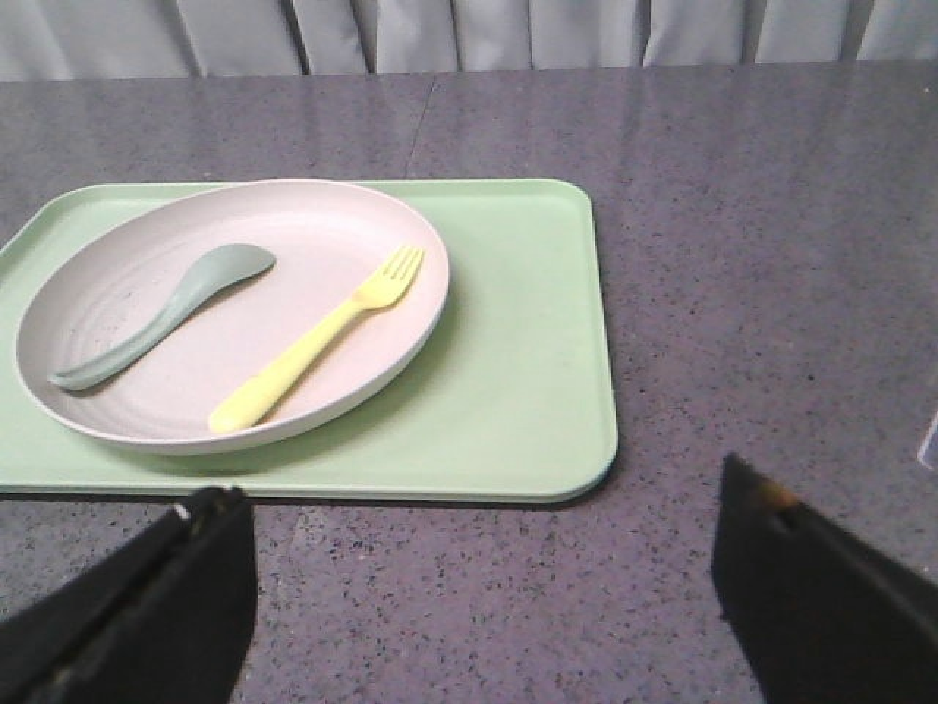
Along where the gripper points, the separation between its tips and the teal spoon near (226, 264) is 31.0cm.
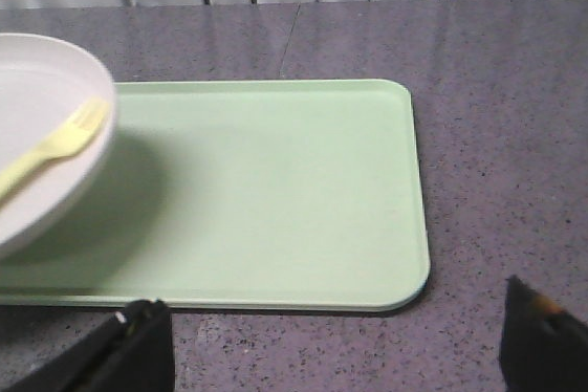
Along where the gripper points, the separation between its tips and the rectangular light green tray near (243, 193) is 26.4cm.
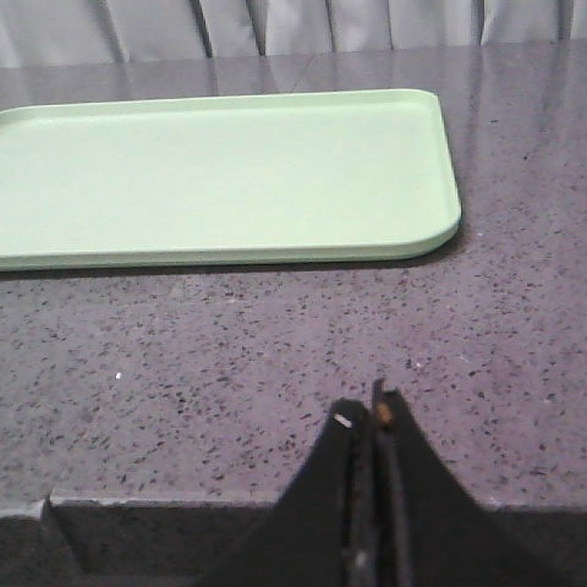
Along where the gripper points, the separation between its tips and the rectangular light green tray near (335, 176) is 28.0cm.
